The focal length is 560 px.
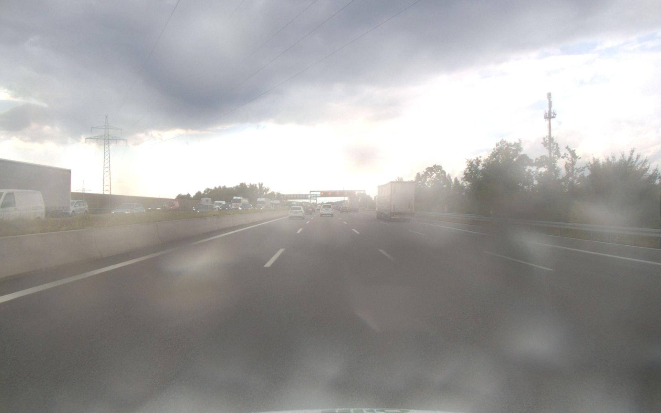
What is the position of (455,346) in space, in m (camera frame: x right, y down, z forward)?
(1.31, 1.51, 6.11)

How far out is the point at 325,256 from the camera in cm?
1689

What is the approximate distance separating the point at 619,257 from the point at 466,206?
56899 millimetres

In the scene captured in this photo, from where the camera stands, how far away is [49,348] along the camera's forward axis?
5.89 m

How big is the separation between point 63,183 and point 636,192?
134ft

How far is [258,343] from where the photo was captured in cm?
611

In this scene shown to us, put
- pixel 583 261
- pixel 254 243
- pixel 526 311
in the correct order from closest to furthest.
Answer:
1. pixel 526 311
2. pixel 583 261
3. pixel 254 243

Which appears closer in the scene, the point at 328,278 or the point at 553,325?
the point at 553,325

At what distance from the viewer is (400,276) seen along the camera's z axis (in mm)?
12187

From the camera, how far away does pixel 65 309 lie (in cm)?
808

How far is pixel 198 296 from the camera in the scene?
9.39 meters

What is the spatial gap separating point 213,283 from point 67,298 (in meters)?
2.69

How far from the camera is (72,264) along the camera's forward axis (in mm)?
13697

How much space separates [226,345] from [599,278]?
9152 mm

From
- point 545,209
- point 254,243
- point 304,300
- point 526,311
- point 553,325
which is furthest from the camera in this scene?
point 545,209

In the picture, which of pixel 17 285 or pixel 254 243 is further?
pixel 254 243

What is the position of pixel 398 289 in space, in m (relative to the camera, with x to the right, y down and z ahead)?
(1.17, 1.53, 10.32)

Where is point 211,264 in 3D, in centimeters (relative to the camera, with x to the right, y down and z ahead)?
(-322, 151, 1437)

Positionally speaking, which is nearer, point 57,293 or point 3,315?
point 3,315

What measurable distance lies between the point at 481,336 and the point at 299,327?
7.35 ft

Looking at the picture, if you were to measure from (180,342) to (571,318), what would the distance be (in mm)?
5239

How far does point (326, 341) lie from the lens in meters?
6.33

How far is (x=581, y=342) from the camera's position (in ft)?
20.9
